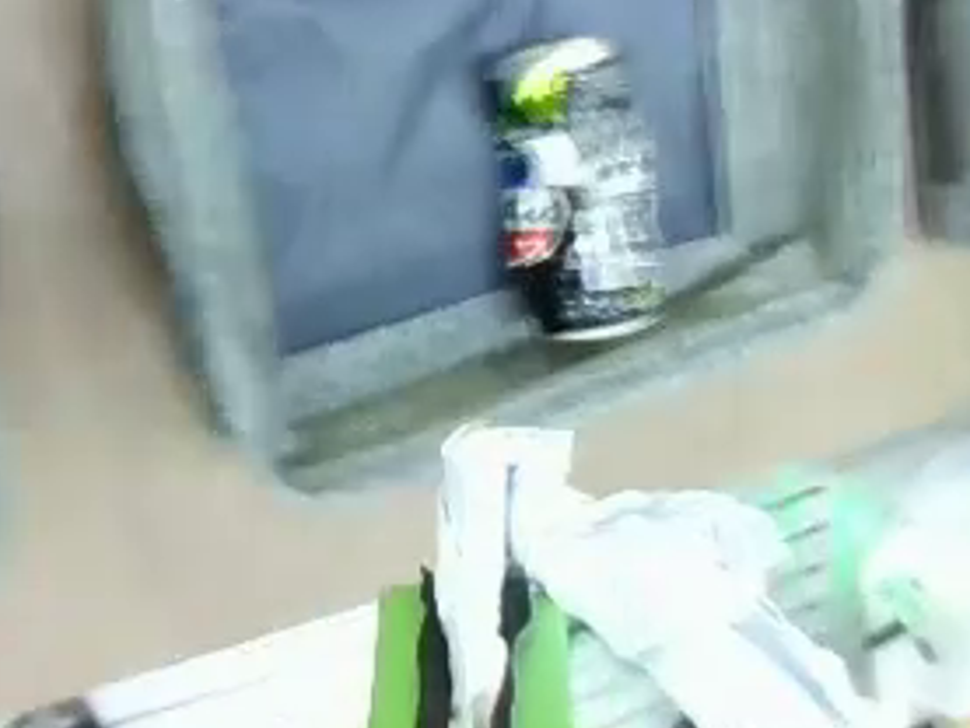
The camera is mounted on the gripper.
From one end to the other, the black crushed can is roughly 11.3 cm.
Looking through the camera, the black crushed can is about 47.1 cm away.
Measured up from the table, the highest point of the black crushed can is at 6.0 cm.
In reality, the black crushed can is 6.0 cm wide.
